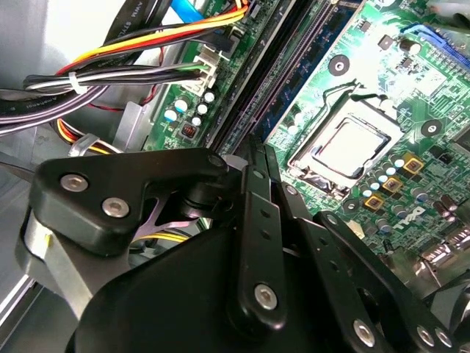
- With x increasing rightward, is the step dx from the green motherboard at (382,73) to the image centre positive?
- no
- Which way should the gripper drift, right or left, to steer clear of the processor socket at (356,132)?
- left
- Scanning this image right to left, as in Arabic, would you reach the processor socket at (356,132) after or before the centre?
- before
